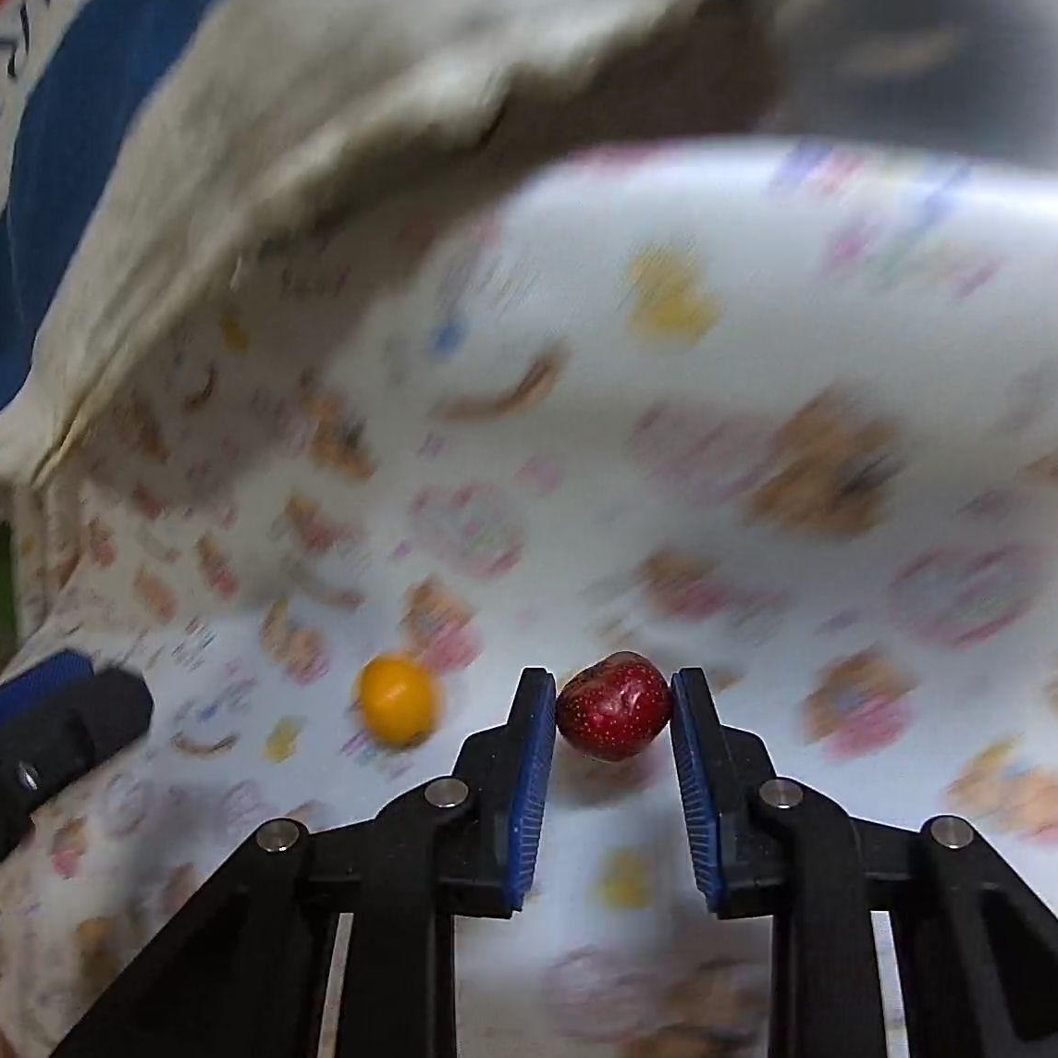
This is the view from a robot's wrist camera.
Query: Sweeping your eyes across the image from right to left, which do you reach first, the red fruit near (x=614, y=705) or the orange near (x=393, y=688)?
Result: The red fruit.
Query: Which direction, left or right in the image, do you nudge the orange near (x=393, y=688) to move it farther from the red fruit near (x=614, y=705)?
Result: Left.
